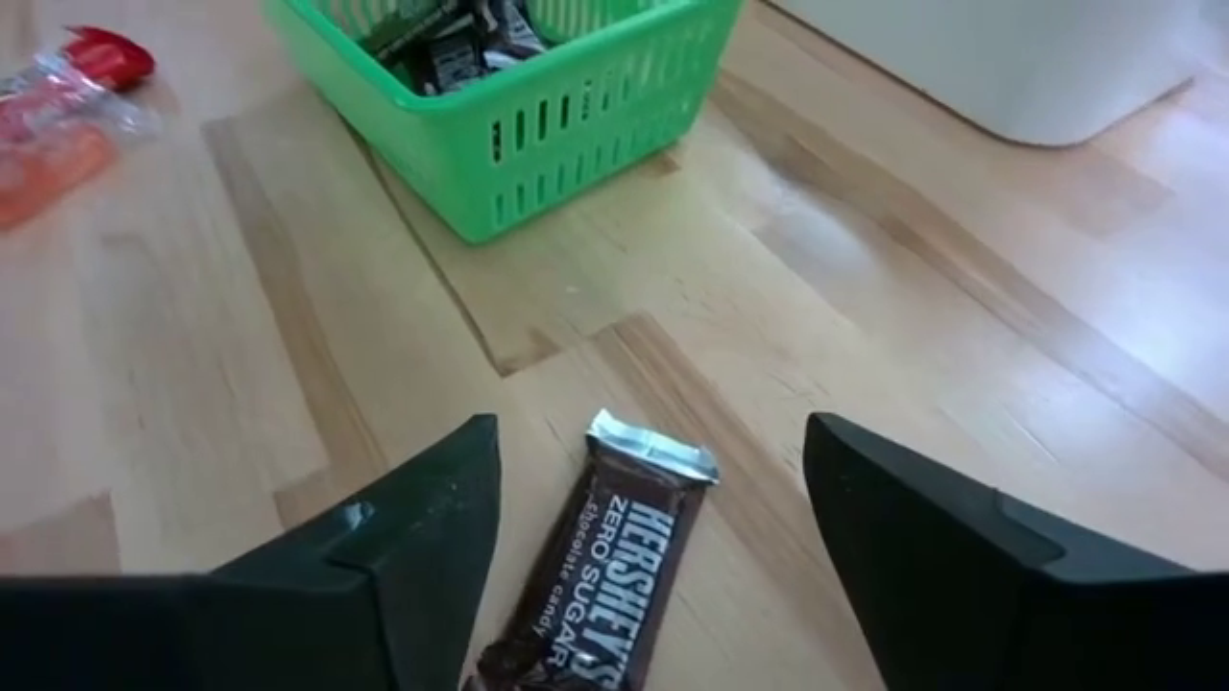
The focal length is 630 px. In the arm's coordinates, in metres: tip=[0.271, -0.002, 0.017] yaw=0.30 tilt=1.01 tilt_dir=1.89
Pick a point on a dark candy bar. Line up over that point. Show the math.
Dark candy bar: pixel (573, 645)
Where the gripper would land: (665, 507)
Error right in the image ≈ -0.017 m
Error up in the image ≈ -0.026 m
Image right, in the arm's axes = (cos(yaw), sin(yaw)) = (cos(0.30), sin(0.30)) = (0.955, 0.296)
Image up, in the arm's axes = (-sin(yaw), cos(yaw)) = (-0.296, 0.955)
Move = error right * image right + error up * image up = -0.017 * (0.955, 0.296) + (-0.026) * (-0.296, 0.955) = (-0.009, -0.030) m
Goal = tip + move = (0.271, -0.002) + (-0.009, -0.030) = (0.262, -0.032) m
Length of the move = sqrt((-0.009)^2 + (-0.030)^2) = 0.031 m
Lined up before moving (within 0.02 m)? 0.031 >= 0.02, so no
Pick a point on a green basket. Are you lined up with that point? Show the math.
Green basket: pixel (506, 144)
Where the gripper would land: (665, 507)
Error right in the image ≈ -0.036 m
Error up in the image ≈ 0.080 m
Image right, in the arm's axes = (cos(yaw), sin(yaw)) = (cos(0.30), sin(0.30)) = (0.955, 0.296)
Image up, in the arm's axes = (-sin(yaw), cos(yaw)) = (-0.296, 0.955)
Move = error right * image right + error up * image up = -0.036 * (0.955, 0.296) + 0.080 * (-0.296, 0.955) = (-0.058, 0.066) m
Goal = tip + move = (0.271, -0.002) + (-0.058, 0.066) = (0.213, 0.064) m
Length of the move = sqrt((-0.058)^2 + 0.066^2) = 0.088 m
Lined up (within 0.02 m)? 0.088 >= 0.02, so no
